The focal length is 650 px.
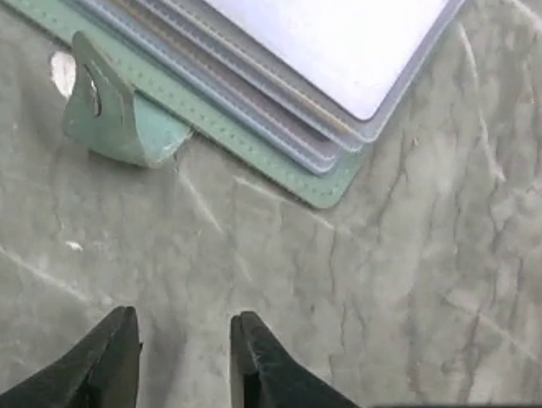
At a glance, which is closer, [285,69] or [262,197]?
[285,69]

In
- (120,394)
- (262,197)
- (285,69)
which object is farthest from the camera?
(262,197)

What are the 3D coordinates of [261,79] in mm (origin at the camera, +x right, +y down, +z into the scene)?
(-3, -29, 154)

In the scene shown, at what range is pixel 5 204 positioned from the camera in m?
0.16

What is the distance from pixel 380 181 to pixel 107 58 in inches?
3.12

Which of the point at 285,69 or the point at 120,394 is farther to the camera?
the point at 285,69

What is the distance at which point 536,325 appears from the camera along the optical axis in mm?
199

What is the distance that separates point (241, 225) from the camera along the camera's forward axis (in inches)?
6.82

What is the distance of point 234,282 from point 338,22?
0.07 metres

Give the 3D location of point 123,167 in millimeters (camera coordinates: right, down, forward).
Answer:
(-38, -9, 164)

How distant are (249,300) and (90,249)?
0.04 metres

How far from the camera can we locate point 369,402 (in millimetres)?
191

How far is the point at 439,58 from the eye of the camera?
178mm

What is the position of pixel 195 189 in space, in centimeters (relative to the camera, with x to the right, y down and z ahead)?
(-2.0, -0.4, 16.9)

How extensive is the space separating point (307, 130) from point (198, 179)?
0.03 metres

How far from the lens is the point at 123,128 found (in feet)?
0.52

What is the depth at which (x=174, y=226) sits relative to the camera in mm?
169

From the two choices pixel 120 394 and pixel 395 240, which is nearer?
pixel 120 394

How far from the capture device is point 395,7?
6.05 inches

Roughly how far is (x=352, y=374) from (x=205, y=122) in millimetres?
85

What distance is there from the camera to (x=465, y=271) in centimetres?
19.0

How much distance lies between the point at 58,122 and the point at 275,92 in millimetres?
55

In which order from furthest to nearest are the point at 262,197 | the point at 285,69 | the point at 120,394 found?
the point at 262,197 > the point at 285,69 > the point at 120,394
